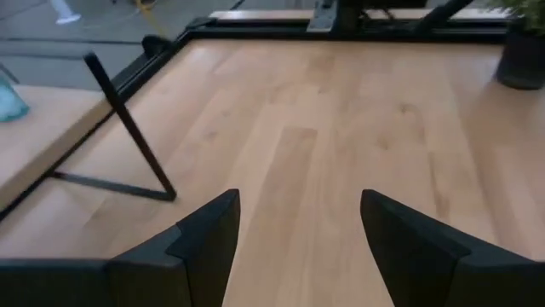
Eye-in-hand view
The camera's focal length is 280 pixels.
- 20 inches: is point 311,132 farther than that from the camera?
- No
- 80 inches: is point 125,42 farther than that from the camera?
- Yes
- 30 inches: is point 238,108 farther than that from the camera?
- No
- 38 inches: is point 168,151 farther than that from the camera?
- No
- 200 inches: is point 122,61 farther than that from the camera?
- No
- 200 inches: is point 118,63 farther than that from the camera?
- No
